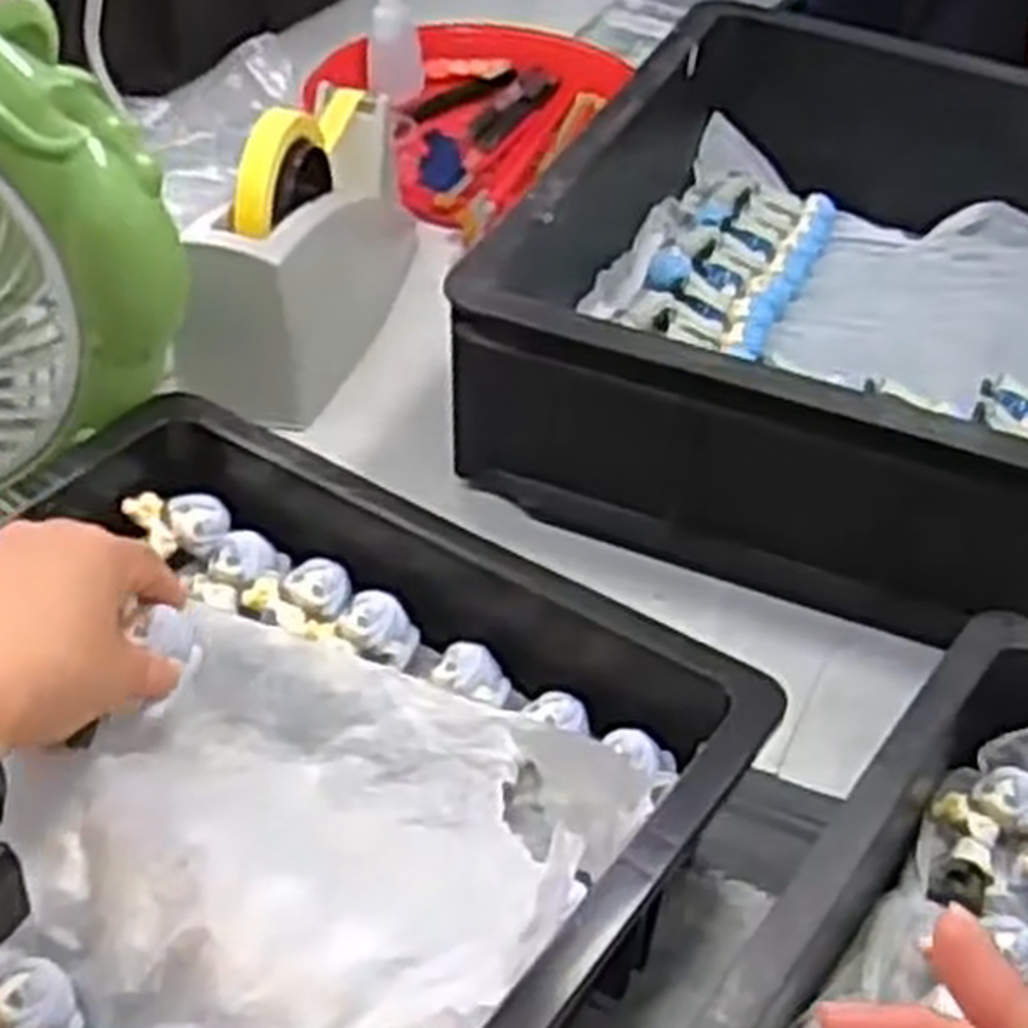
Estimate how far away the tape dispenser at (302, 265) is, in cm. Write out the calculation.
Edges: (368, 100), (193, 394)
Actual size ≈ 19.3 cm
Size in the image = √((368 − 193)² + (394 − 100)²) = 342 px
Focal length ≈ 1360 px
Distance from the camera = focal length × actual size / size in the image = 1360 × 19.3 / 342 = 76.7 cm
